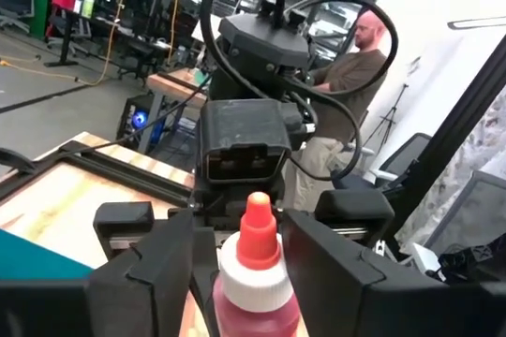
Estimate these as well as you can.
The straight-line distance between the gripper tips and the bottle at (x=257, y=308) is 0.03 m.
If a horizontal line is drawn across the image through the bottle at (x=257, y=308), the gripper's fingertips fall above it.
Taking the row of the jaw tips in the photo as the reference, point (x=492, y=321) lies below it.
